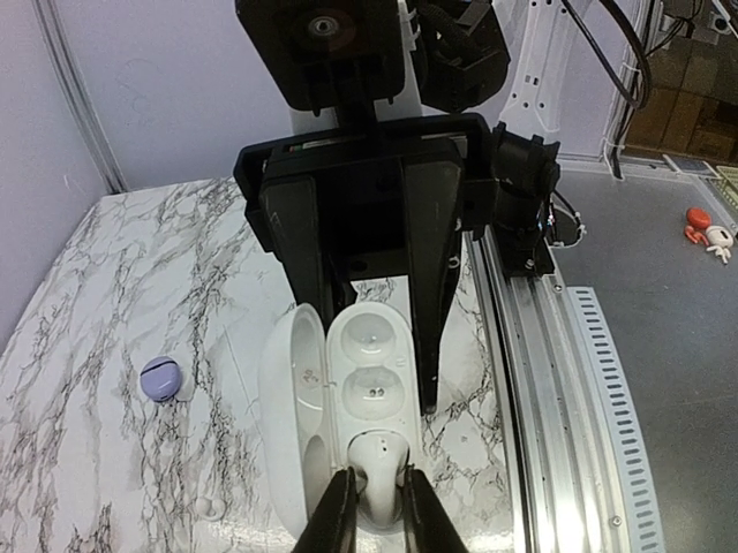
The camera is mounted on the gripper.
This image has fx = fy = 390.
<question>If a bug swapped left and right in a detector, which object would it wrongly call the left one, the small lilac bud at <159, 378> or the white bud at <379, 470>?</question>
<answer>the white bud</answer>
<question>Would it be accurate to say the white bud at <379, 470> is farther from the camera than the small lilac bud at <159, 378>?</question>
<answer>no</answer>
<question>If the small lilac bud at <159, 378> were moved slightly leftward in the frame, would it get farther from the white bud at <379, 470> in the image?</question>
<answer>yes</answer>
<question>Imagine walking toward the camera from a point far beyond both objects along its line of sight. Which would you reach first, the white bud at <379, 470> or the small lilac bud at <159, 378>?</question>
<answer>the small lilac bud</answer>
